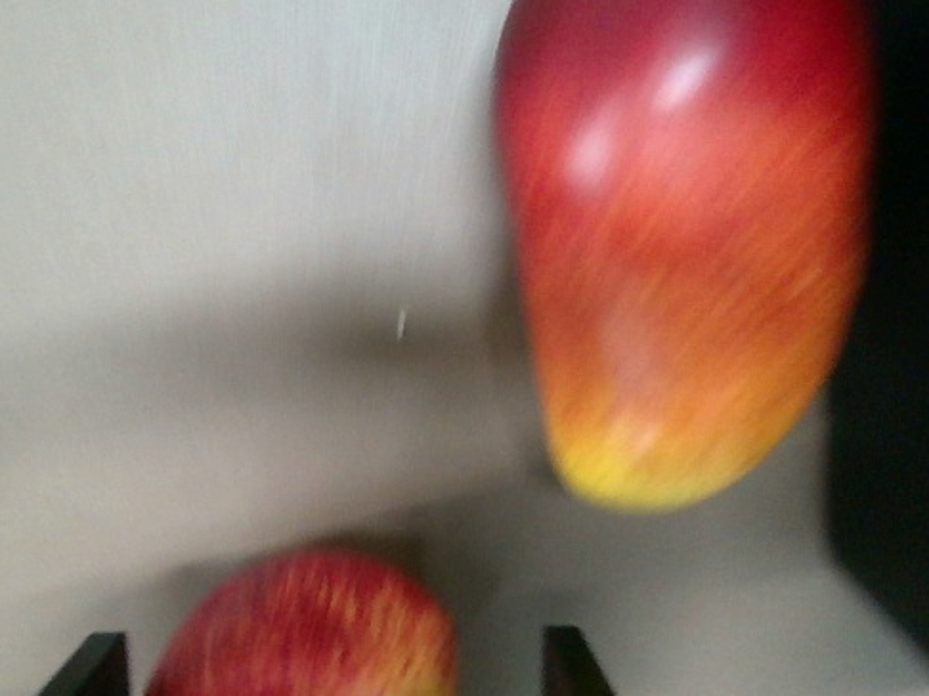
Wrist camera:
Query: Would a leftward sideways sweep of the gripper, in the camera's view, be the direction that could clip the elongated fruit near column 685, row 190?
Result: No.
Query: If I want a cropped picture showing the apple without the elongated fruit near column 685, row 190, should I cut from the left or right side?
Result: Right.
Query: Suppose the photo fades out column by column, beginning on the right. Is the apple gone before the middle of the picture?
Result: No.
Query: When handing tools across in bottom-to-top image order, which of the elongated fruit near column 685, row 190 or the apple passes over last?
Result: The elongated fruit.
Query: Turn the image a quarter turn counterclockwise. Which of the apple or the elongated fruit near column 685, row 190 would then be further right?
Result: The apple.
